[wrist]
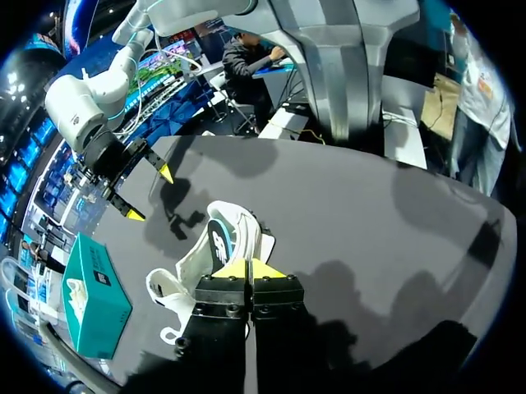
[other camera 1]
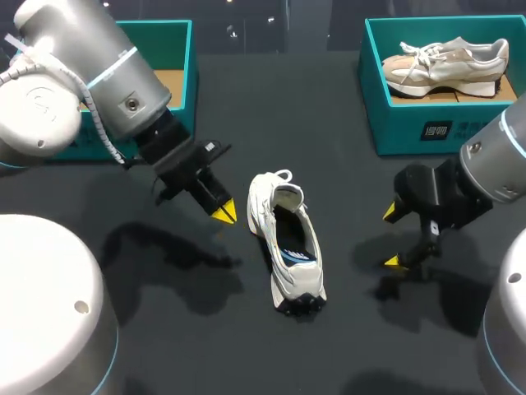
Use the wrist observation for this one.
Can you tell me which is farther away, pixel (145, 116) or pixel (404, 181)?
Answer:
Pixel (145, 116).
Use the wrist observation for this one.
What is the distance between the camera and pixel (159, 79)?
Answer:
1.798m.
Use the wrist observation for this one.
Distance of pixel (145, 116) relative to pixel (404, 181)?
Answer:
2.669m.
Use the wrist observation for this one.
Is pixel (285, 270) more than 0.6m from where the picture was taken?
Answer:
No.
